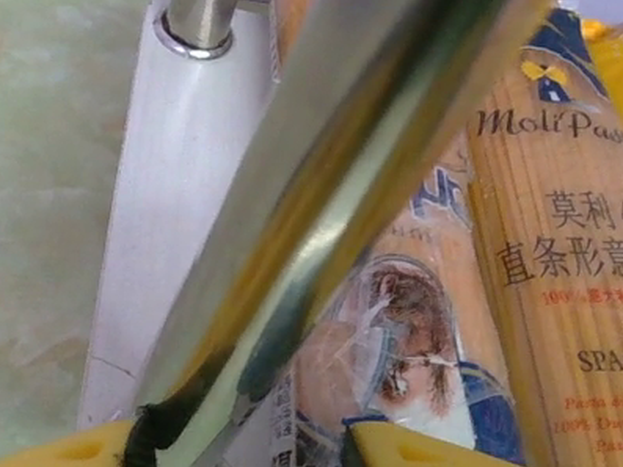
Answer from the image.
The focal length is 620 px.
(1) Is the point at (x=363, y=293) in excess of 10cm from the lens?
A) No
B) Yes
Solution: B) Yes
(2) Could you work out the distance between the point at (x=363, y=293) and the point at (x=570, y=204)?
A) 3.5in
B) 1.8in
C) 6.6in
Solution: A) 3.5in
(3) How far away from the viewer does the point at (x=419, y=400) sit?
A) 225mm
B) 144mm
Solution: B) 144mm
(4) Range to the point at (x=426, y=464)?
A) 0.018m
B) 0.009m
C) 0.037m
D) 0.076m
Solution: D) 0.076m
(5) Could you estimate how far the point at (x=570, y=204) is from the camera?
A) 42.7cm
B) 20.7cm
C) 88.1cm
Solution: B) 20.7cm
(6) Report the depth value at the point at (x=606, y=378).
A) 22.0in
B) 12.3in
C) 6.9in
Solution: C) 6.9in
